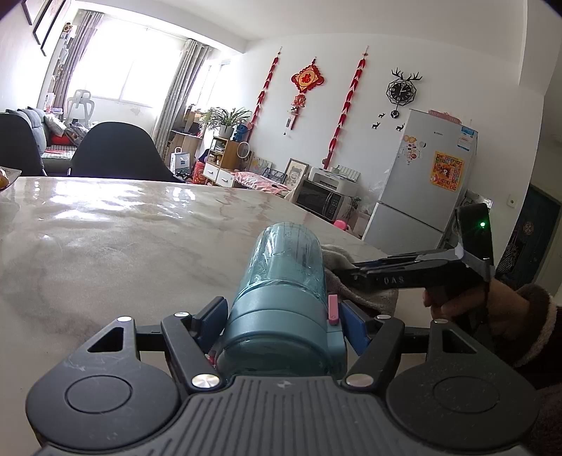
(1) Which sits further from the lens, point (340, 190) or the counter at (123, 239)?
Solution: Point (340, 190).
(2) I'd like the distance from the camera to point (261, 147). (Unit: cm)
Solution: ~315 cm.
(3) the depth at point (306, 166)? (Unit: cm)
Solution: ~269 cm.
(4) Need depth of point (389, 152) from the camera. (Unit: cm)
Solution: ~218 cm.
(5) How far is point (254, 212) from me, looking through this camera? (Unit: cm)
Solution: ~55 cm.
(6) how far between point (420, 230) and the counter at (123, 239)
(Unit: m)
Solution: ~1.75 m.
